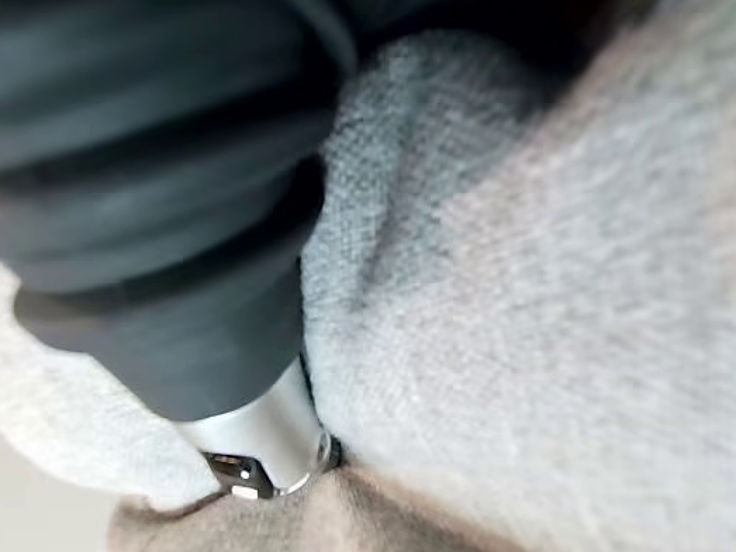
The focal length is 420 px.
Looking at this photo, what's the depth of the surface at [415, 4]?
0.061 metres
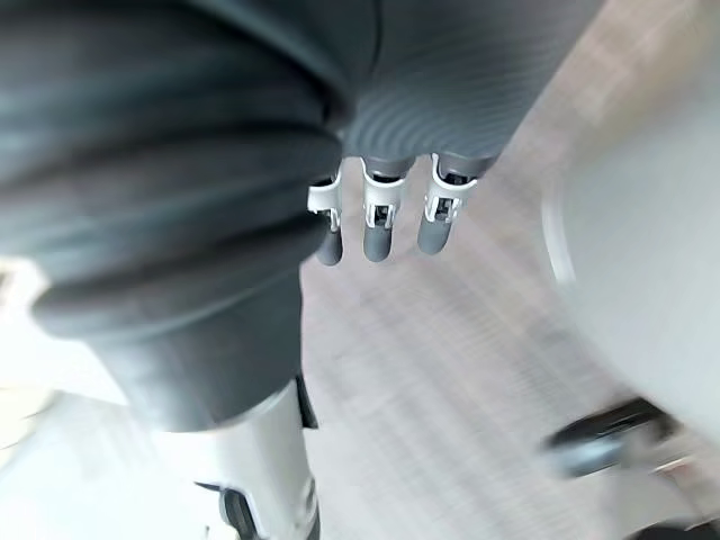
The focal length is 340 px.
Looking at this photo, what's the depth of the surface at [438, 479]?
0.551 metres
